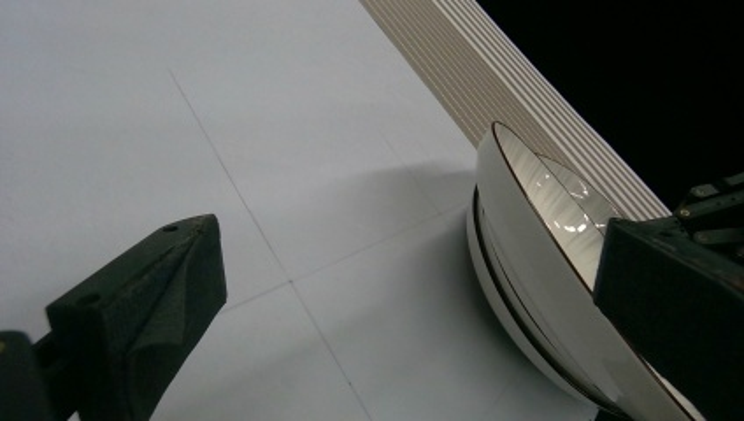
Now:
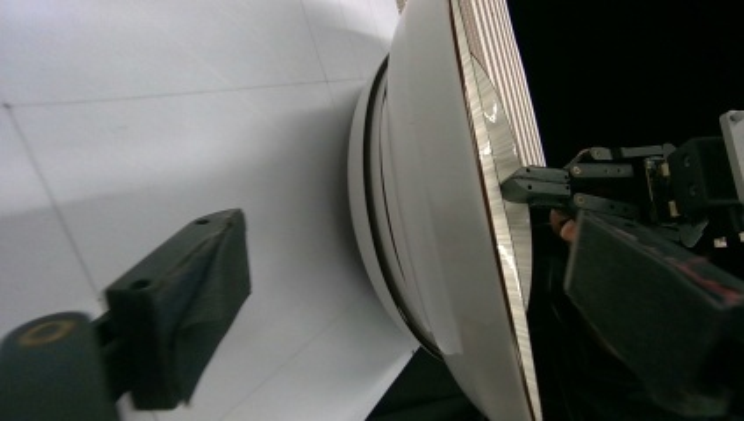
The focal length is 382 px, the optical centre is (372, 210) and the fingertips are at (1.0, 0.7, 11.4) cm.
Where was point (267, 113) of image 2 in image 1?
[408, 247]
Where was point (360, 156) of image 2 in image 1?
[481, 256]
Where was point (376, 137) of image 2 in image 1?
[489, 238]
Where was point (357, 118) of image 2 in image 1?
[470, 230]
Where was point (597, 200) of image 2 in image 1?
[722, 232]
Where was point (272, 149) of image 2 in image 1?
[419, 270]
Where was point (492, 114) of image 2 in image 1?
[586, 191]
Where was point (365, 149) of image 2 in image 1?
[483, 250]
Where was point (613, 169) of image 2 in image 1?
[726, 199]
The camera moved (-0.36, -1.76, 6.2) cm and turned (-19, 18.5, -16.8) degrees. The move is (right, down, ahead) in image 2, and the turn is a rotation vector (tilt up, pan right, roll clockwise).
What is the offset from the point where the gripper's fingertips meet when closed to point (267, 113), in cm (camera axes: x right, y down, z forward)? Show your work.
Same point in image 1: (408, 247)
Lens distortion: small
Without the rotation = (408, 247) rotated by (19, -18.5, 16.8) degrees = (290, 109)
Parallax in x = 290 − 267 = 23 px
Pixels from centre = 290 − 372 = -82 px
Depth = (focal length × move right − pixels from centre × move ahead) / parallax = (382 × (-0.36) − (-82) × 6.2) / 23 = (-137.52 − (-508.4)) / 23 = 370.88 / 23 = 16.1 cm
Right of the camera = (x − centre x) × depth / focal length = (267 − 372) × 16.1 / 382 = -4.4 cm
Down from the camera = (y − centre y) × depth / focal length = (113 − 210) × 16.1 / 382 = -4.1 cm
Offset = (right, down, depth) − fingertips = (-4.4, -4.1, 16.1) − (1.0, 0.7, 11.4) = (-5.4, -4.8, 4.7) cm
Would the fingertips close on that exact spot? no
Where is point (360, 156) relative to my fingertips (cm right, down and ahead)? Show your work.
Same point in image 1: (481, 256)
Lens distortion: small
Without the rotation = (481, 256) rotated by (19, -18.5, 16.8) degrees = (357, 140)
Parallax in y = 140 − 156 = -16 px
Pixels from centre = 140 − 210 = -70 px
Depth = (focal length × move down − pixels from centre × move ahead) / parallax = (382 × (-1.76) − (-70) × 6.2) / (-16) = (-672.32 − (-434)) / (-16) = -238.32 / (-16) = 14.9 cm
Right of the camera = (x − centre x) × depth / focal length = (360 − 372) × 14.9 / 382 = -0.5 cm
Down from the camera = (y − centre y) × depth / focal length = (156 − 210) × 14.9 / 382 = -2.1 cm
Offset = (right, down, depth) − fingertips = (-0.5, -2.1, 14.9) − (1.0, 0.7, 11.4) = (-1.5, -2.8, 3.5) cm
Would the fingertips close on that exact spot? no
